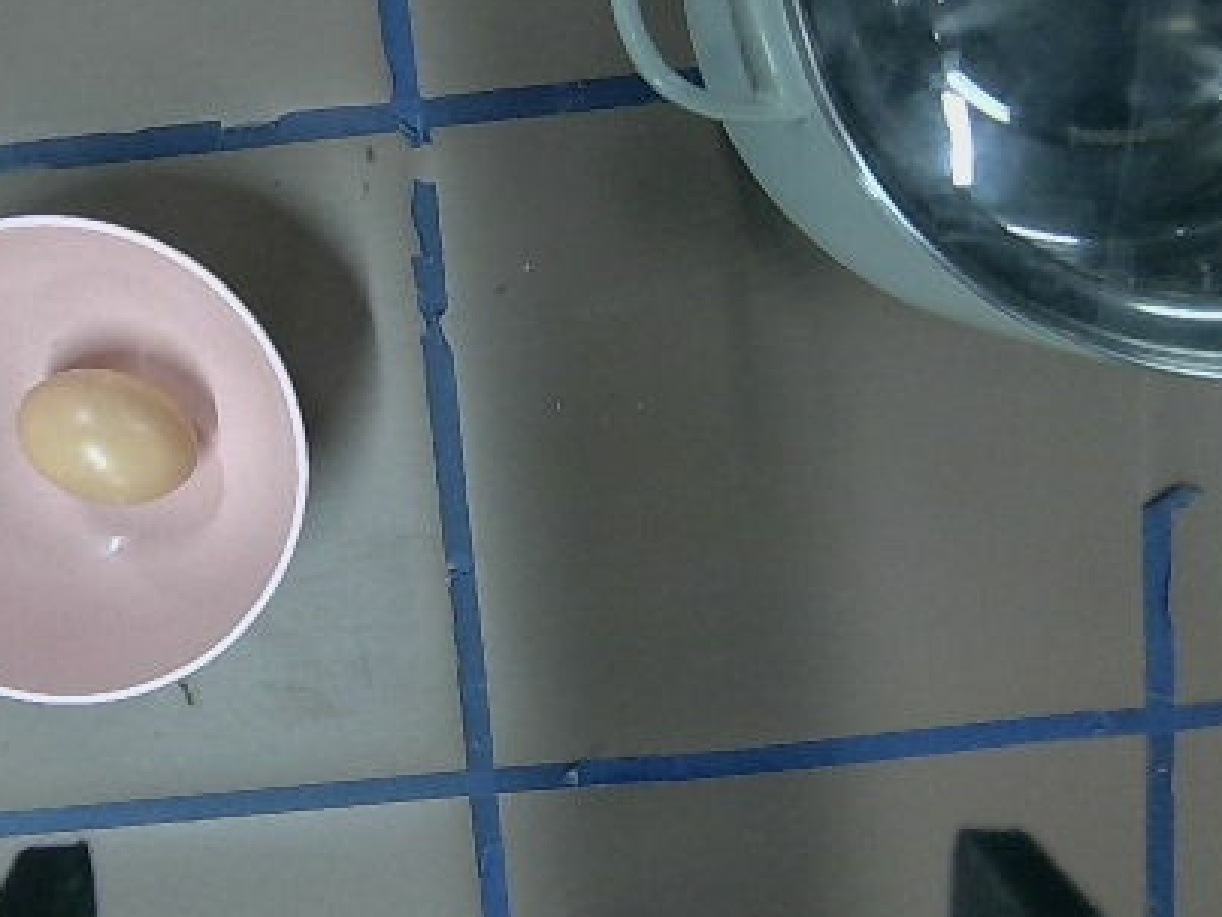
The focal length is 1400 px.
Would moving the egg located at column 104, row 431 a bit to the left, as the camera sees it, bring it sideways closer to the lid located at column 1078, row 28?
no
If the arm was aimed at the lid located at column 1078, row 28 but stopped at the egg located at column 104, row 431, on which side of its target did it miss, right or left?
left
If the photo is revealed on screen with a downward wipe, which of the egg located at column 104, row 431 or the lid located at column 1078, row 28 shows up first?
the lid
